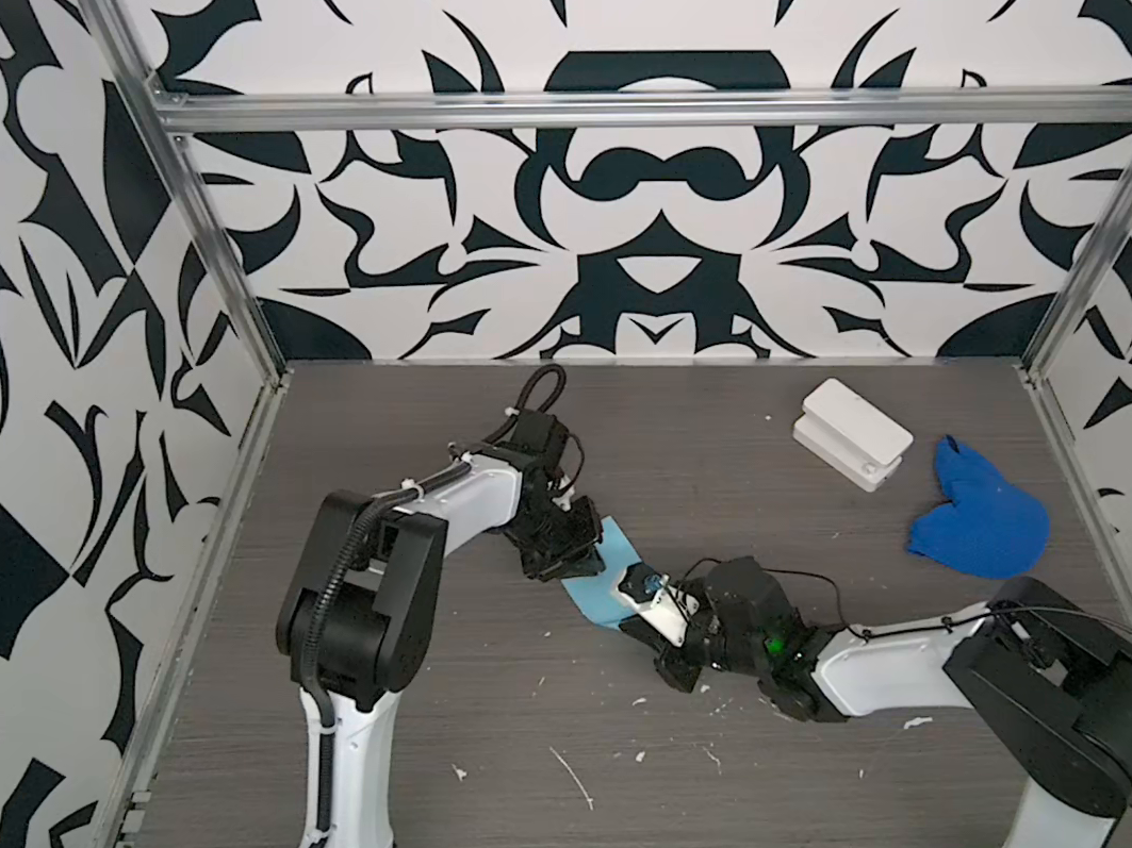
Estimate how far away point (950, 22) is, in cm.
89.9
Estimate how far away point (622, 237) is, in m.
1.12
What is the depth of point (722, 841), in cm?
81.5
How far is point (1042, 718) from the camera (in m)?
0.49
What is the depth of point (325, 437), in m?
1.20
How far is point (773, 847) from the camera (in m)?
0.81
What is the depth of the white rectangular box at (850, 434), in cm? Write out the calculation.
Physical size ≈ 15.8 cm
Opposite edges: (800, 400), (900, 467)
Apparent size = √((900 − 800)² + (467 − 400)²) = 120 px
Focal length ≈ 810 px
Distance = focal length × physical size ÷ apparent size = 810 × 15.8 ÷ 120 = 106.7 cm
